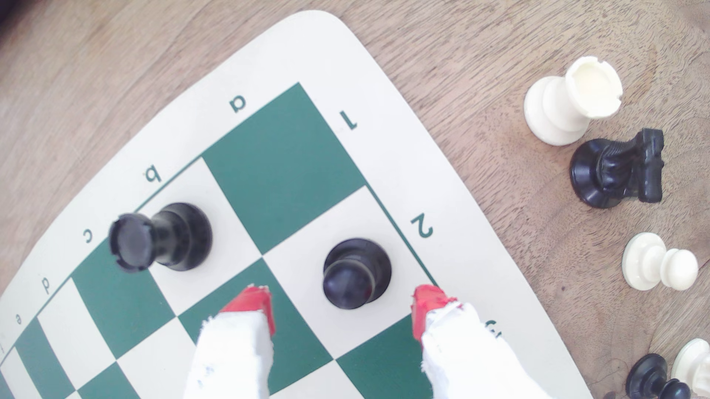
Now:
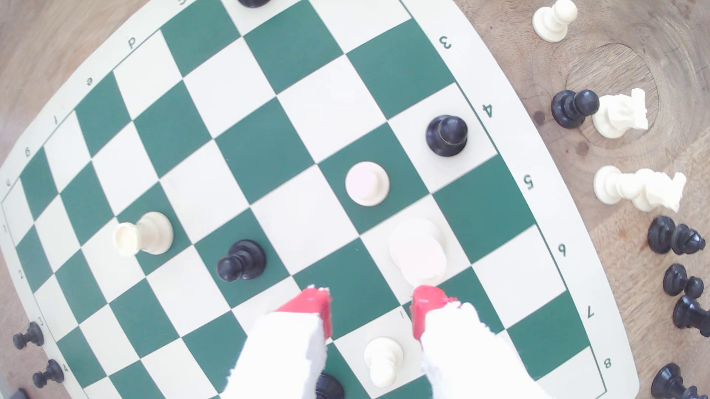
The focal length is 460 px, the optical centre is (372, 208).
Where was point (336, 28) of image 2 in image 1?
[316, 319]
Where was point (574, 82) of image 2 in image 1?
[660, 338]
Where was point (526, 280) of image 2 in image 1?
out of view
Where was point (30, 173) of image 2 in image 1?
out of view
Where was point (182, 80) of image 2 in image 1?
[118, 363]
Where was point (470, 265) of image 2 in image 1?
out of view
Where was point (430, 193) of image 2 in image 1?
out of view
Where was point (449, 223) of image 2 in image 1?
out of view
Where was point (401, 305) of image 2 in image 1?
out of view
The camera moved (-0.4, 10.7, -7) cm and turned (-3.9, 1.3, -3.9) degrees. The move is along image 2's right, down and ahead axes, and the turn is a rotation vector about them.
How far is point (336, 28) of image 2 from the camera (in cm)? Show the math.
Same point in image 1: (316, 319)
Lens distortion: too large to triangulate
Depth ≈ 19.9 cm
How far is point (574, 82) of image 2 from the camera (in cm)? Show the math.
Same point in image 1: (660, 338)
Lens distortion: too large to triangulate
Depth ≈ 19.8 cm
